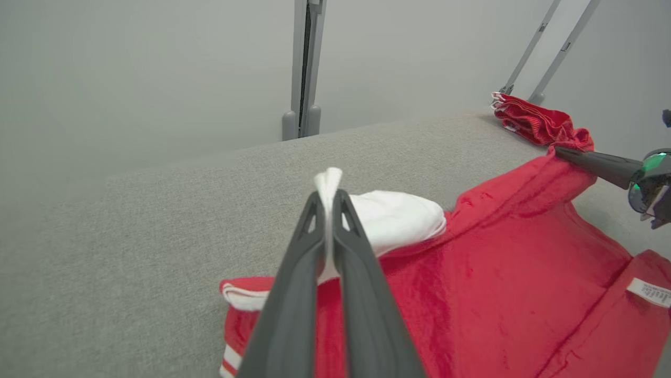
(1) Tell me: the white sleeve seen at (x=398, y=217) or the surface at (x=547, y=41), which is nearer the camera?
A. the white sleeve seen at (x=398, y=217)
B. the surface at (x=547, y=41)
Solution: A. the white sleeve seen at (x=398, y=217)
